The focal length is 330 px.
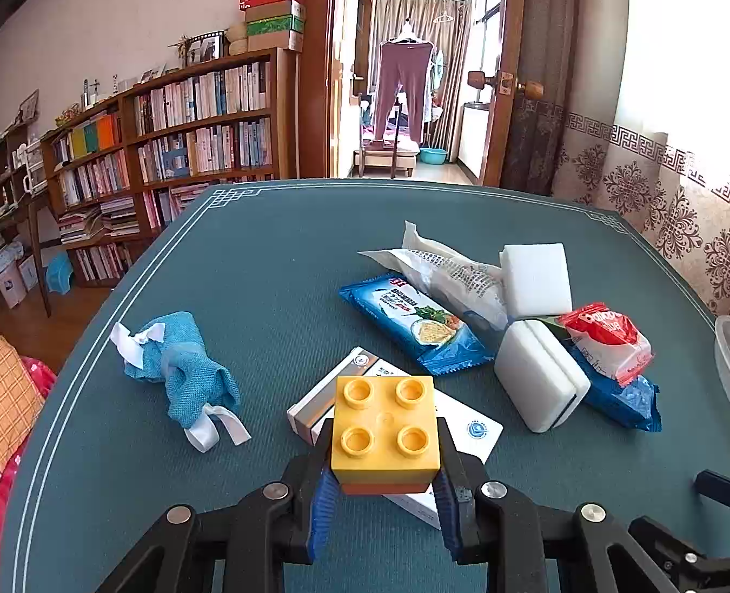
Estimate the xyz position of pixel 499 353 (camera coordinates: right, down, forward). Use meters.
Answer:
(0.087, 0.036, 0.202)

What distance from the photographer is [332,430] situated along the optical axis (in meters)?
0.099

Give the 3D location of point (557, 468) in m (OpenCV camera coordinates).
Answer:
(0.114, 0.099, 0.153)

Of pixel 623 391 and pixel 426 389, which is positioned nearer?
pixel 426 389

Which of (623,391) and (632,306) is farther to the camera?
(632,306)

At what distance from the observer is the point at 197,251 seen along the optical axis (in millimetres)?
345

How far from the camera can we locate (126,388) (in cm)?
19.5

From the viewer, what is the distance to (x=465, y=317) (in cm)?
23.8

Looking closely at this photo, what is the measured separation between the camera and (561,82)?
71.4cm

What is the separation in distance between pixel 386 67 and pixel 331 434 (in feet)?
9.198

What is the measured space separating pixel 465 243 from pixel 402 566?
31.8 cm

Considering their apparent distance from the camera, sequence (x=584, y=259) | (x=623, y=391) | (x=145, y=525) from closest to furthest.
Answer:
(x=145, y=525) < (x=623, y=391) < (x=584, y=259)

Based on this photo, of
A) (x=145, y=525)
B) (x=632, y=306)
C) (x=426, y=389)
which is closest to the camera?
(x=426, y=389)

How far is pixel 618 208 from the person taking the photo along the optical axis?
2.006ft

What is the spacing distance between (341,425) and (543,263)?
18.1 centimetres

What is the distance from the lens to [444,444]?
9.2 cm

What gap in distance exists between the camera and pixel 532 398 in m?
0.171

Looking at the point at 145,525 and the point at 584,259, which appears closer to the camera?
the point at 145,525

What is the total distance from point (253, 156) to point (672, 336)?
1454 mm

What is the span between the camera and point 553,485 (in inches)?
5.70

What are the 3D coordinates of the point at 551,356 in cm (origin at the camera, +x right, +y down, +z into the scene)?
(10.7, 3.2, 16.8)

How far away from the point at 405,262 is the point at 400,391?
0.165 metres

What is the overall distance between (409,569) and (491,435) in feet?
0.268
